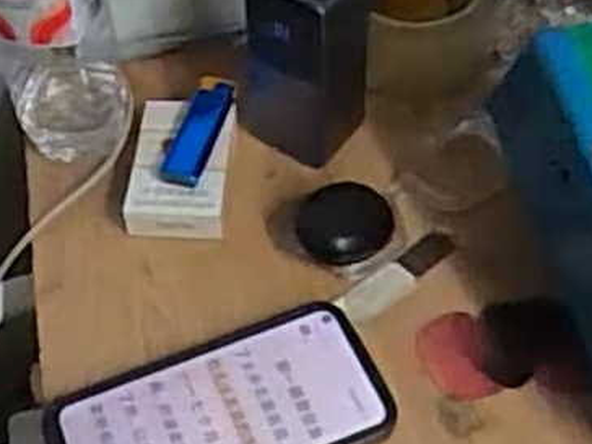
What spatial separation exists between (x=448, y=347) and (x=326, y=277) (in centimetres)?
7.6

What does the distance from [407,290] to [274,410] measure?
0.11m

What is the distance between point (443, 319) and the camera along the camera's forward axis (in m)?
0.59

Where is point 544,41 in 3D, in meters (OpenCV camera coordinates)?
(0.120, -0.088, 0.525)

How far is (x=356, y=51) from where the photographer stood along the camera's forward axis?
66.8 cm

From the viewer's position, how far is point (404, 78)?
27.04 inches

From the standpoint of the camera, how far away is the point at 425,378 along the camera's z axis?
1.857ft

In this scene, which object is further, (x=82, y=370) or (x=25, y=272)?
(x=25, y=272)

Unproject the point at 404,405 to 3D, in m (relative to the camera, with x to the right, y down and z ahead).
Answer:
(0.053, 0.092, 0.555)

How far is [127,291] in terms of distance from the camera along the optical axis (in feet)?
1.96

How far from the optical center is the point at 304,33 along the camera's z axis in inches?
22.62

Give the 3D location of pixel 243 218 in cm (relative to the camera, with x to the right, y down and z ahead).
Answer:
(-3.1, -0.2, 63.0)

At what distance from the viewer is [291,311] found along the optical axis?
1.904ft

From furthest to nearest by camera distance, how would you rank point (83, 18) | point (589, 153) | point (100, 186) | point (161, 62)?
point (161, 62) > point (100, 186) > point (83, 18) > point (589, 153)

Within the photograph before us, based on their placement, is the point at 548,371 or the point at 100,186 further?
the point at 100,186

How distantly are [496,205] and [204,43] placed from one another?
0.23 meters

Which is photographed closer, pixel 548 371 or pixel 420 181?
pixel 548 371

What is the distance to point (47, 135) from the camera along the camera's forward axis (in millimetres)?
643

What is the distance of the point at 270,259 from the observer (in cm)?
61.0

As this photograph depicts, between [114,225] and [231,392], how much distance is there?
0.13 m

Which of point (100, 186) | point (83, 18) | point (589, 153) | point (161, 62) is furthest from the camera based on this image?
point (161, 62)

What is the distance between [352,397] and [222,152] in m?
0.17

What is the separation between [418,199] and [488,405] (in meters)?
0.13
